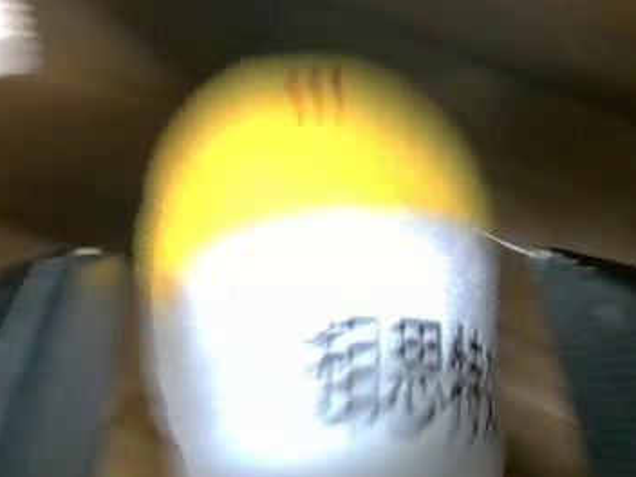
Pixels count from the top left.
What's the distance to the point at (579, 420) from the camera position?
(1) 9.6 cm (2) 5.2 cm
1
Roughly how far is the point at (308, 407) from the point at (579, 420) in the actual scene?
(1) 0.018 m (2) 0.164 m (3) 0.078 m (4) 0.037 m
4
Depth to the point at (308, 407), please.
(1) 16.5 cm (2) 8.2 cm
2
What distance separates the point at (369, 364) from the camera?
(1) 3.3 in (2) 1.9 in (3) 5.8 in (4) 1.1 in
1
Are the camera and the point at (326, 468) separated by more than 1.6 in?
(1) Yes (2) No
1
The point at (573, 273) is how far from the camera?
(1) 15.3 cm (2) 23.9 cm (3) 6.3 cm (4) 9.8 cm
4
